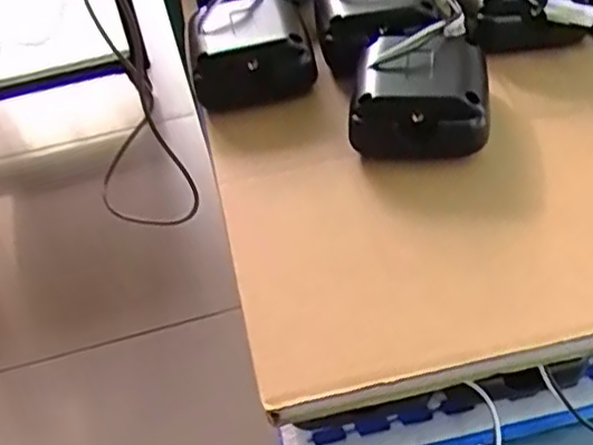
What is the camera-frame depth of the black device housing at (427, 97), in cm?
35.0
